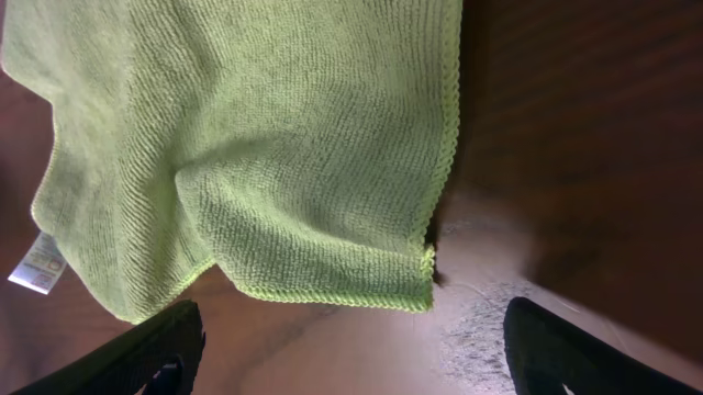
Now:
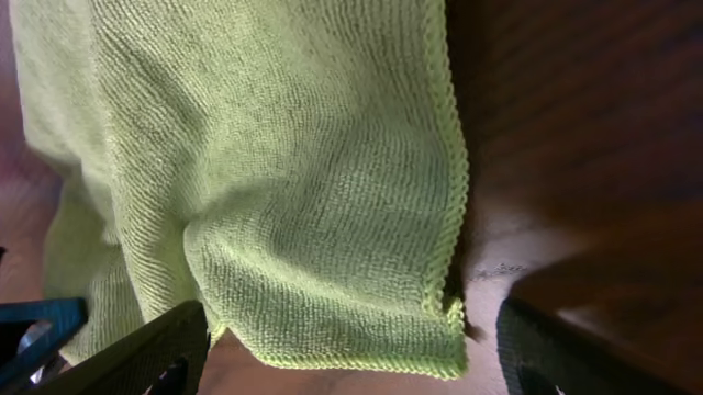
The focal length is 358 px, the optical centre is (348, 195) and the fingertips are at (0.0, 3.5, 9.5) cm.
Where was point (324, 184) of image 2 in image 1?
[332, 137]
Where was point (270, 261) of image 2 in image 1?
[271, 200]
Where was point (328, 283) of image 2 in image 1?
[325, 219]
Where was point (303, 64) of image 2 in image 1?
[329, 30]
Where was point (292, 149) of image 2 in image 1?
[302, 107]
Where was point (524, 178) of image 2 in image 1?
[499, 150]
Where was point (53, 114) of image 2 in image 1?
[41, 39]
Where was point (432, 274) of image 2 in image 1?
[419, 214]
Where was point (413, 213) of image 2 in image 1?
[407, 168]
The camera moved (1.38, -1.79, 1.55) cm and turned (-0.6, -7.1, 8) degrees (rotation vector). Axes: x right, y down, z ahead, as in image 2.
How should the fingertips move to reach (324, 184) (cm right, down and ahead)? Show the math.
Match in image 1: (332, 137)
Lens distortion: small
Without the rotation = (332, 137) rotated by (0.6, 7.1, -8) degrees = (368, 133)
Parallax in y = 133 - 184 = -51 px
Pixels from centre = 133 - 195 = -62 px
Depth = (focal length × move down - pixels from centre × move ahead) / parallax = (358 × (-1.79) - (-62) × 1.55) / (-51) = (-640.82 - (-96.1)) / (-51) = -544.72 / (-51) = 10.7 cm
Right of the camera = (x - centre x) × depth / focal length = (324 - 348) × 10.7 / 358 = -0.7 cm
Down from the camera = (y - centre y) × depth / focal length = (184 - 195) × 10.7 / 358 = -0.3 cm
Offset = (right, down, depth) - fingertips = (-0.7, -0.3, 10.7) - (0.0, 3.5, 9.5) = (-0.7, -3.8, 1.2) cm
Between the fingers? no
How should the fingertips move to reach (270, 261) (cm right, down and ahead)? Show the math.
Match in image 1: (271, 200)
Lens distortion: small
Without the rotation = (271, 200) rotated by (0.6, 7.1, -8) degrees = (317, 204)
Parallax in y = 204 - 261 = -57 px
Pixels from centre = 204 - 195 = 9 px
Depth = (focal length × move down - pixels from centre × move ahead) / parallax = (358 × (-1.79) - 9 × 1.55) / (-57) = (-640.82 - 13.95) / (-57) = -654.77 / (-57) = 11.5 cm
Right of the camera = (x - centre x) × depth / focal length = (270 - 348) × 11.5 / 358 = -2.5 cm
Down from the camera = (y - centre y) × depth / focal length = (261 - 195) × 11.5 / 358 = 2.1 cm
Offset = (right, down, depth) - fingertips = (-2.5, 2.1, 11.5) - (0.0, 3.5, 9.5) = (-2.5, -1.4, 2.0) cm
Between the fingers? no
